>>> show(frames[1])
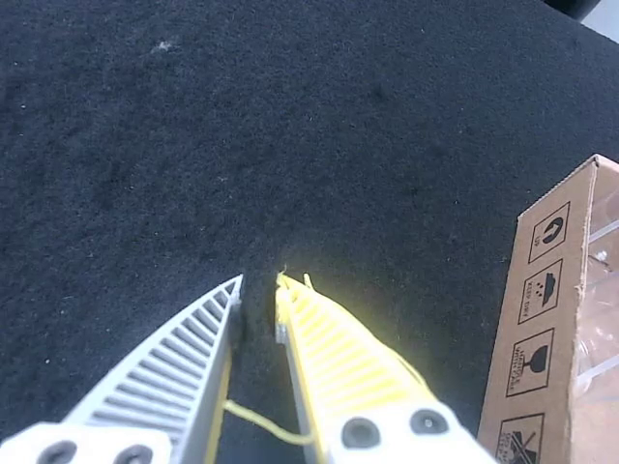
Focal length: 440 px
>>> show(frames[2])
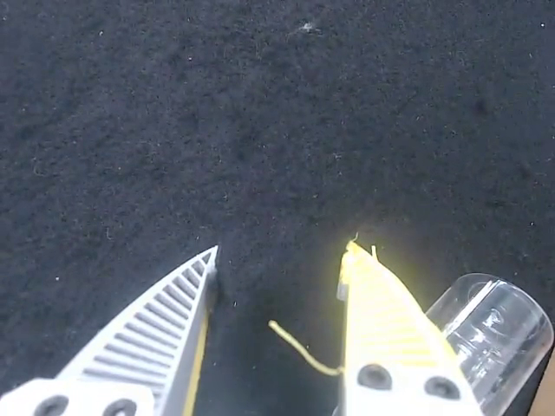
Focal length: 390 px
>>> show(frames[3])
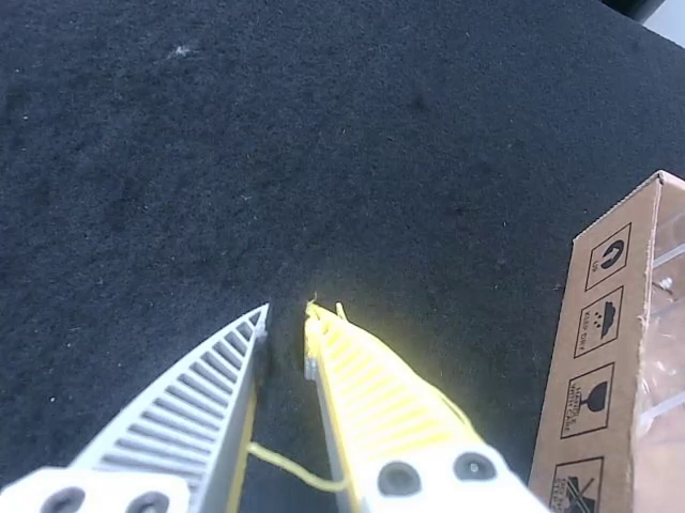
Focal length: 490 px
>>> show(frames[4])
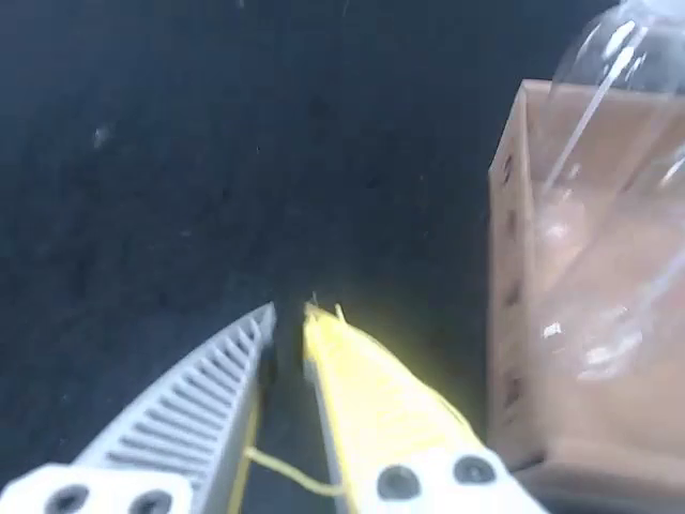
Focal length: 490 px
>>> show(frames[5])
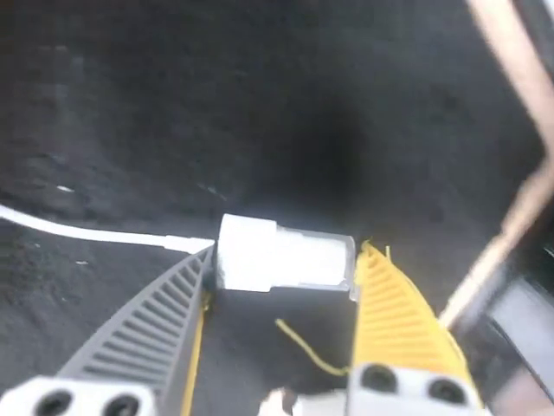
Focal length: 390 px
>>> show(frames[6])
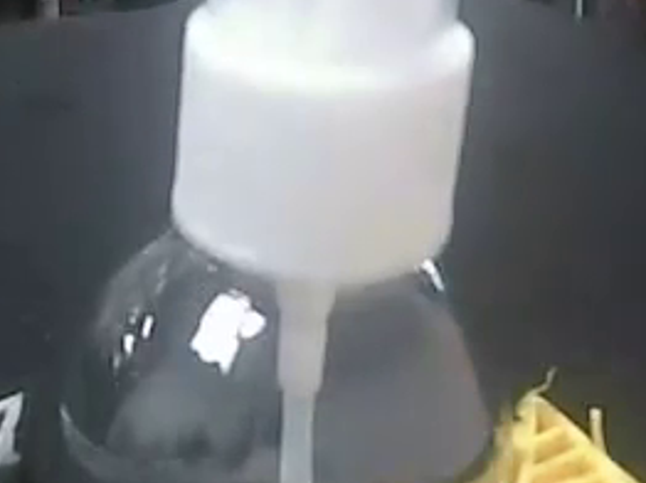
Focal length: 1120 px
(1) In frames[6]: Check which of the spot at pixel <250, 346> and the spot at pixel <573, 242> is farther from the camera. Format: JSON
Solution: {"value": "spot at pixel <573, 242>"}
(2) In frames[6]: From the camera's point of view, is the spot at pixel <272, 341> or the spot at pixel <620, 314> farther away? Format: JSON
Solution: {"value": "spot at pixel <620, 314>"}
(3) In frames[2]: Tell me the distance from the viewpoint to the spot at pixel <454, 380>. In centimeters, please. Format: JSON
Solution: {"value_cm": 7.8}
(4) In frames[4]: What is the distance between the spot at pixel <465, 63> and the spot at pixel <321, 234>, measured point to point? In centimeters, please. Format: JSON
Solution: {"value_cm": 16.3}
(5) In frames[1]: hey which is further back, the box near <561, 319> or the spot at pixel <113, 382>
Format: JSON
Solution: {"value": "box near <561, 319>"}
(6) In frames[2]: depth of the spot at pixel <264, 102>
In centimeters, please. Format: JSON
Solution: {"value_cm": 20.9}
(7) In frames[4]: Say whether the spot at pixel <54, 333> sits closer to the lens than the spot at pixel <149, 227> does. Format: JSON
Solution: {"value": true}
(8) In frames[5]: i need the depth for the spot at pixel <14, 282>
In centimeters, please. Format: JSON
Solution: {"value_cm": 15.2}
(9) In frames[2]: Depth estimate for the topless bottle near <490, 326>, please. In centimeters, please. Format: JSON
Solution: {"value_cm": 15.1}
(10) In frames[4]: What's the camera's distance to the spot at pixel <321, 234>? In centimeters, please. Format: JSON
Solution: {"value_cm": 23.3}
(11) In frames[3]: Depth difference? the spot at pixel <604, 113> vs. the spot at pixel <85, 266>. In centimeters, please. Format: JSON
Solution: {"value_cm": 10.5}
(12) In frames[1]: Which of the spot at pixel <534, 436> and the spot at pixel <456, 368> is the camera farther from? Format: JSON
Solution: {"value": "spot at pixel <456, 368>"}
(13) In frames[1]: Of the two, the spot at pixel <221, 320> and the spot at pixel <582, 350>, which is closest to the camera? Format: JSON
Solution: {"value": "spot at pixel <221, 320>"}
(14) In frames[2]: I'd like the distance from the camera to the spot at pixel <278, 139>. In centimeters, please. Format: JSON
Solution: {"value_cm": 20.2}
